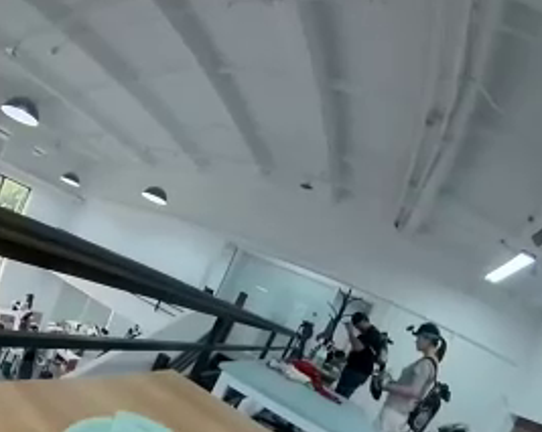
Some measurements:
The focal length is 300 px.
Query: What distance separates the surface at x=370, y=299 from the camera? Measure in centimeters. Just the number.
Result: 520.9
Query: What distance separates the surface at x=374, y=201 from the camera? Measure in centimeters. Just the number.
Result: 554.7
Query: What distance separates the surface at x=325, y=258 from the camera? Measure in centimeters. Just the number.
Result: 555.9
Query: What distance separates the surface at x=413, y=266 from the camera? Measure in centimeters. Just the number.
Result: 512.4
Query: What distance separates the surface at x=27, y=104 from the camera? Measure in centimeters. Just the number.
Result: 273.6
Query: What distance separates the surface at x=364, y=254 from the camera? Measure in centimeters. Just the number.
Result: 542.5
